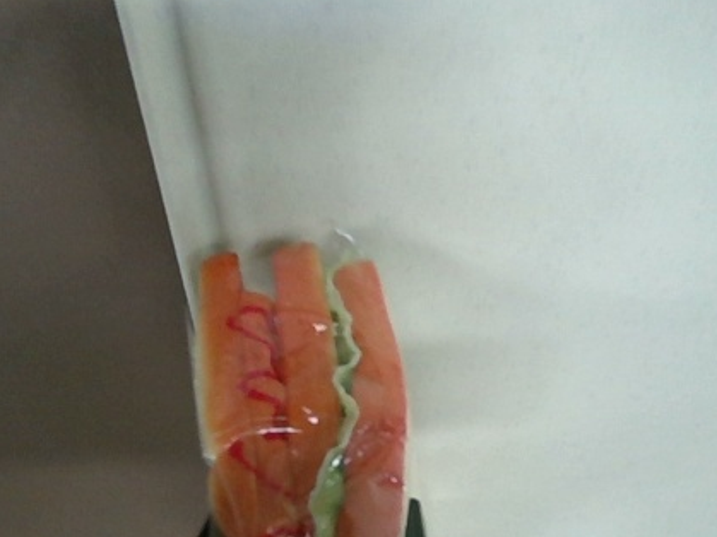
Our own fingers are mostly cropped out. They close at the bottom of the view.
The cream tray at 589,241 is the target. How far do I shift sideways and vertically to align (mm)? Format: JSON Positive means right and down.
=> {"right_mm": 76, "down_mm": -69}
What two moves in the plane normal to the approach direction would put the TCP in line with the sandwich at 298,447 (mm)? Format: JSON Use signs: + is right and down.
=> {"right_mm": -2, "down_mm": -33}
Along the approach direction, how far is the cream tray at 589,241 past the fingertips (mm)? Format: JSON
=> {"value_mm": 40}
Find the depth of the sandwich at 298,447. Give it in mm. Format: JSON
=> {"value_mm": 129}
